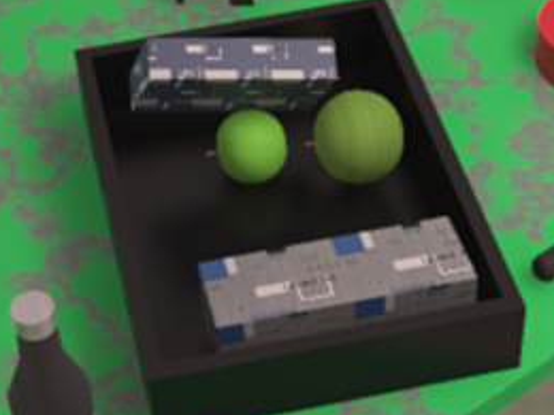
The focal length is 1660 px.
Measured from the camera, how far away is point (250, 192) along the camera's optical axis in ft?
4.934

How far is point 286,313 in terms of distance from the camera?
130.1 cm

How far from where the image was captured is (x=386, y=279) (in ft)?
4.348

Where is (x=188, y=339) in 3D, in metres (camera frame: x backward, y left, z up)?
(-1.388, 0.074, -0.110)

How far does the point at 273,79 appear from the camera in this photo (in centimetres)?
141.7

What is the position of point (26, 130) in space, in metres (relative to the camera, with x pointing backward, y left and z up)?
(-1.573, 0.240, 0.073)

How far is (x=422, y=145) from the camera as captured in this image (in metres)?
1.483

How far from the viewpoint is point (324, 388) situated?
1325 millimetres

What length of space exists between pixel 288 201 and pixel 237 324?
0.225 meters

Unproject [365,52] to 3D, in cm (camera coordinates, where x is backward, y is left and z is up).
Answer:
(-160.8, -8.6, 15.1)

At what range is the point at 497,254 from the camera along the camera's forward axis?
4.423 ft

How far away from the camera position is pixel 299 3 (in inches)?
66.63

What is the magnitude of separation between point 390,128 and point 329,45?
89 mm

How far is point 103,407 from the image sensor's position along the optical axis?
4.412 feet
